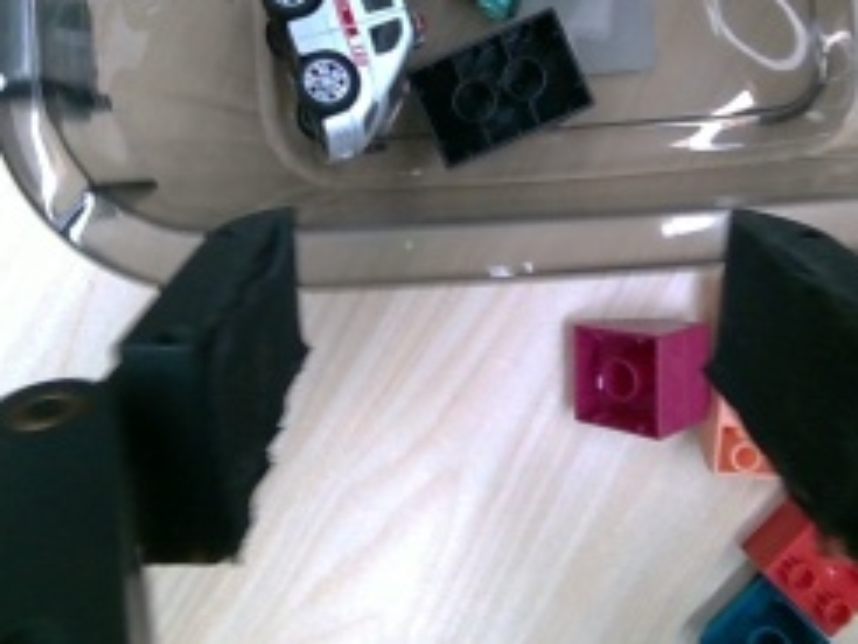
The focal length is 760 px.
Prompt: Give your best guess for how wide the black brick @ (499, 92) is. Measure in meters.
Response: 0.031 meters wide.

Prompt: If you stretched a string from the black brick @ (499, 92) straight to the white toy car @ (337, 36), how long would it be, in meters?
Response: Around 0.051 meters, point to point.

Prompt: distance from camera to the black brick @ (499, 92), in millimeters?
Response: The camera is 227 millimeters from the black brick @ (499, 92).

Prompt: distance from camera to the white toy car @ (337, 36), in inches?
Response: It's 8.2 inches away.

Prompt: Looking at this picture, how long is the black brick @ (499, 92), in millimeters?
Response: 47 millimeters end to end.

